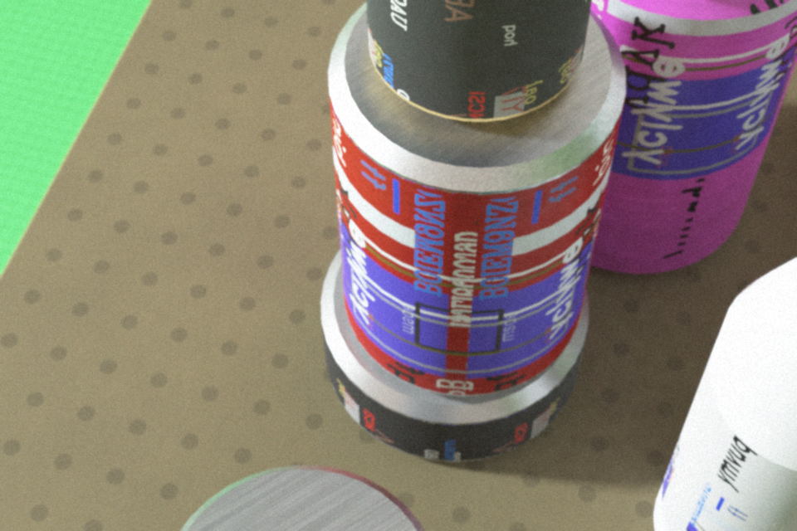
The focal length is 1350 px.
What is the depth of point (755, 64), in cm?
38.0
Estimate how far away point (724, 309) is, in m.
0.46
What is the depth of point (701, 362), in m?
0.45
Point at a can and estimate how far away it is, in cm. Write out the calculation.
Location: (469, 221)
Opposite edges: (337, 197), (602, 205)
Apparent span = sqrt((602 - 337)**2 + (205 - 197)**2) = 265 px
True span ~ 7.0 cm
Distance = focal length * true span / apparent span = 1350 * 7.0 / 265 = 35.7 cm
